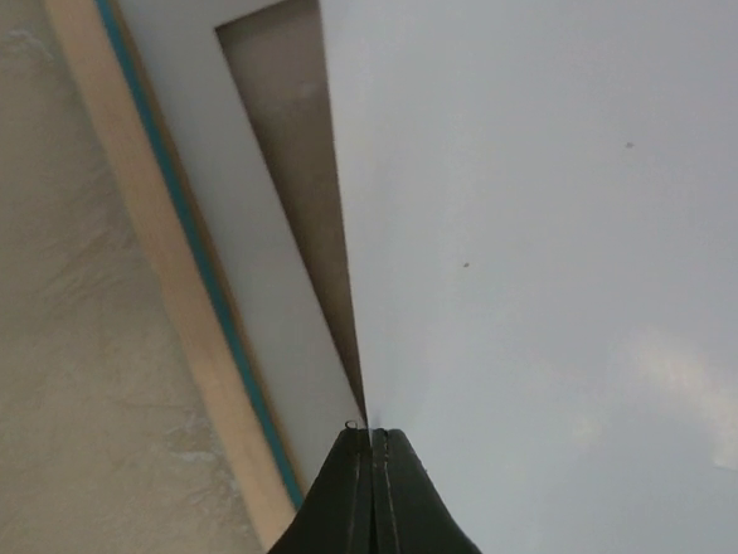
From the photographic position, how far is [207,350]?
6.27 inches

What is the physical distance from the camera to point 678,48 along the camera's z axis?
0.152 metres

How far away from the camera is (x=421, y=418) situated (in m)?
0.156

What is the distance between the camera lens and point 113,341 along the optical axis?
168 mm

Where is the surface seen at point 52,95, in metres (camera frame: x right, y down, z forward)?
(-0.105, -0.060, 0.162)

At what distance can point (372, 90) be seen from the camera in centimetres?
15.3

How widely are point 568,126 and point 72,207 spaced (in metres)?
0.165

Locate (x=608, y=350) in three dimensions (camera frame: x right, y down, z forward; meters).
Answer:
(0.078, 0.024, 0.159)

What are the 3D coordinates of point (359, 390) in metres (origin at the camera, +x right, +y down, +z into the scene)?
(-0.003, 0.039, 0.166)

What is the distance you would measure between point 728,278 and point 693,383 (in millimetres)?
36

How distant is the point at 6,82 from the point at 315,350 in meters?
0.136

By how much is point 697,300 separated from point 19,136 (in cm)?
23.0

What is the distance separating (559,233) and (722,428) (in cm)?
8.5

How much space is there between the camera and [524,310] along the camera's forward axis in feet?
0.518

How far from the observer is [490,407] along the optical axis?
15.8 centimetres

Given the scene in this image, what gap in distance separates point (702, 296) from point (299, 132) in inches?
5.56

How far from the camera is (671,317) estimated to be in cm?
15.9

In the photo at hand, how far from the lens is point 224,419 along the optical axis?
16.0 cm
